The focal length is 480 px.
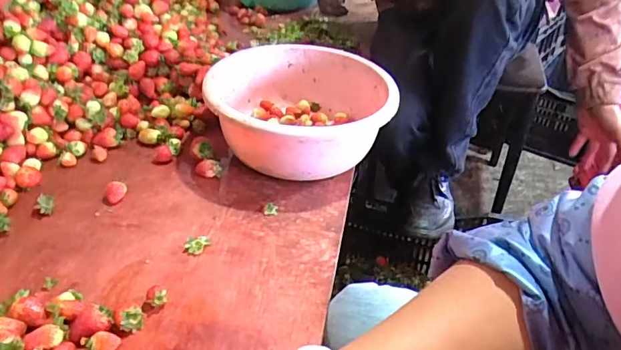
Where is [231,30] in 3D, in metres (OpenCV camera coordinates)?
(-0.185, -0.339, 1.128)

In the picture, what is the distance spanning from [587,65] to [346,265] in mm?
636

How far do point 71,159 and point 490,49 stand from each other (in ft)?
2.14

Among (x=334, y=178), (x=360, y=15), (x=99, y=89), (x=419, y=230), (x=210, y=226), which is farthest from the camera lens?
(x=360, y=15)

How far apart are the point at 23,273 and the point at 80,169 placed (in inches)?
7.79

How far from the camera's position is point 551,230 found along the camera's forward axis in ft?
1.03

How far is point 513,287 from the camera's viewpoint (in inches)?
11.81

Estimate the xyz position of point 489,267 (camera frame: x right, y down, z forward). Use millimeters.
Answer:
(116, 60, 310)

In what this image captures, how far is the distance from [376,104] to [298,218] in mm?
248

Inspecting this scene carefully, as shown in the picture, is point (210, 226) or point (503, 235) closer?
point (503, 235)

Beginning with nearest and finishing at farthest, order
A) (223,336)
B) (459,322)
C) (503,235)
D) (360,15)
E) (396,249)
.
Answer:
(459,322) < (503,235) < (223,336) < (396,249) < (360,15)

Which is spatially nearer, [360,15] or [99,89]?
[99,89]

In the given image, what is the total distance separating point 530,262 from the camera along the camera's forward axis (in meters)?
0.31

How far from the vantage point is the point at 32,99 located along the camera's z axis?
2.140 ft

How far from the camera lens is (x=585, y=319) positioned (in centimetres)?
29.5

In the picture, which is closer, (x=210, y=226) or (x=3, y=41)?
(x=210, y=226)

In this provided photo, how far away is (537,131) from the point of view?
1.50m

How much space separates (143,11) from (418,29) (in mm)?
524

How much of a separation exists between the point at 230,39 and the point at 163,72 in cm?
29.8

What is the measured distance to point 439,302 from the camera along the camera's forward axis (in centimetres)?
31.0

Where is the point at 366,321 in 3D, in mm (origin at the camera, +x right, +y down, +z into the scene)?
(51, 135, 443)

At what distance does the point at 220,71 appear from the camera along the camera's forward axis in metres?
0.68

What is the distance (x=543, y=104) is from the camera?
142.3 centimetres
